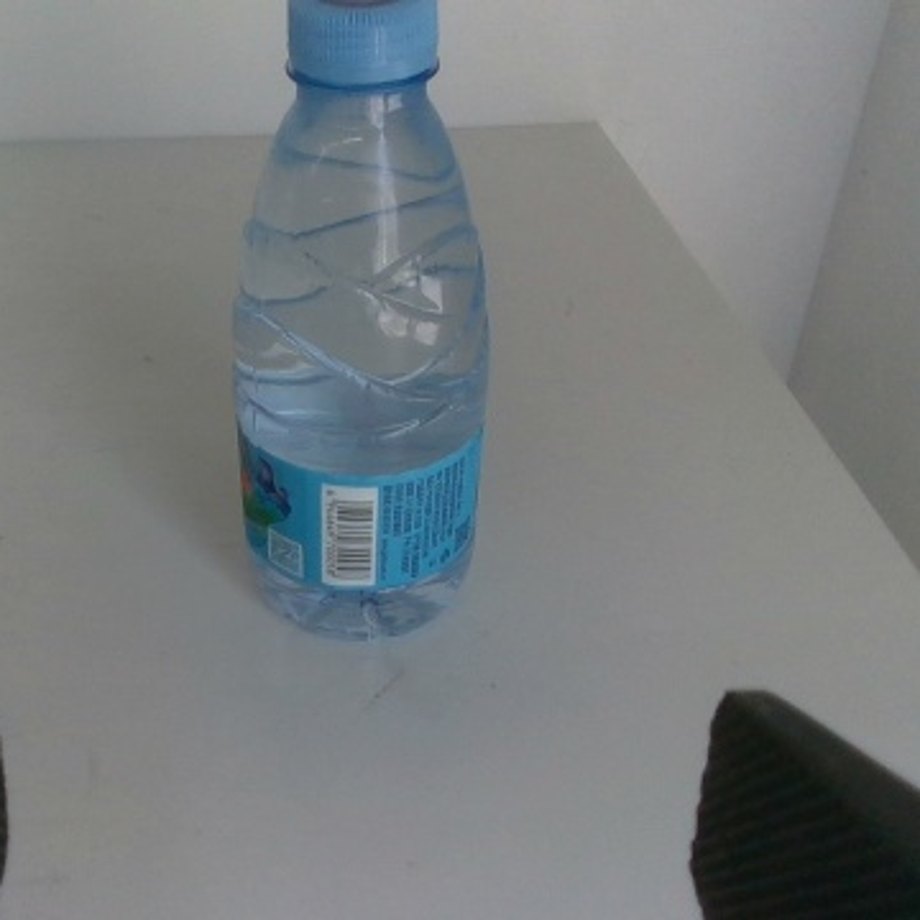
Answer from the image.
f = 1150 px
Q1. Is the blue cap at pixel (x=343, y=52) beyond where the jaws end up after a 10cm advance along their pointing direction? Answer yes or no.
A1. yes

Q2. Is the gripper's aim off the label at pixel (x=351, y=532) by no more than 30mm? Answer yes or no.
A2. no

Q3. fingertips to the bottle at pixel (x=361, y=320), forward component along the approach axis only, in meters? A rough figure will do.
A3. about 0.16m

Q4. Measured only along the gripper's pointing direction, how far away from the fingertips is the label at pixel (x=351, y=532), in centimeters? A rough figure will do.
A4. about 16cm

